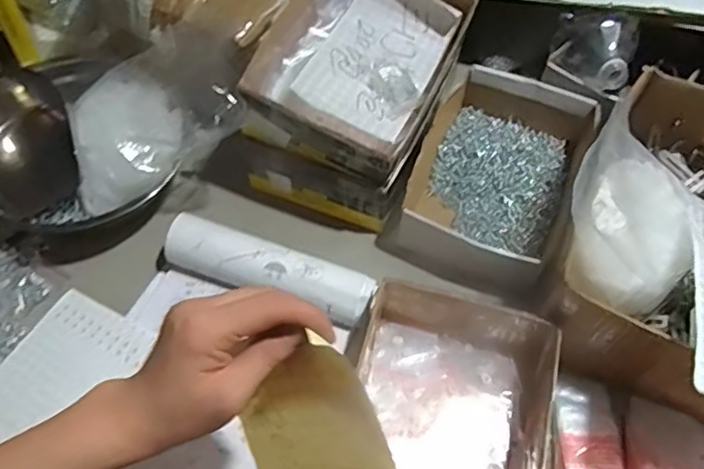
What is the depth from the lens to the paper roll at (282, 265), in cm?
60.7
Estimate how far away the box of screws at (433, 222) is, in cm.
67.6
